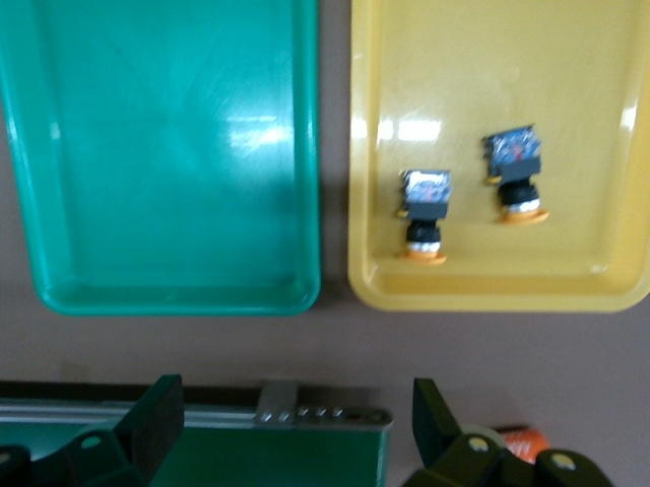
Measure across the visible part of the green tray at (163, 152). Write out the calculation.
Physical span ≈ 25.0 cm
Edge pixels: (12, 157), (317, 157)
Span in pixels = 317 − 12 = 305 px
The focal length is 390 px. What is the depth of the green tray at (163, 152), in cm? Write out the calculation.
Distance from the camera = focal length × physical span ÷ span in pixels = 390 × 25.0 ÷ 305 = 32.0 cm
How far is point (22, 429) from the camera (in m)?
0.32
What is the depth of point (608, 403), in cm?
38.5
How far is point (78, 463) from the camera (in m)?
0.10
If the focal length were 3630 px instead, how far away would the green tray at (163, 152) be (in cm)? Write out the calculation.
Distance from the camera = focal length × physical span ÷ span in pixels = 3630 × 25.0 ÷ 305 = 297.5 cm
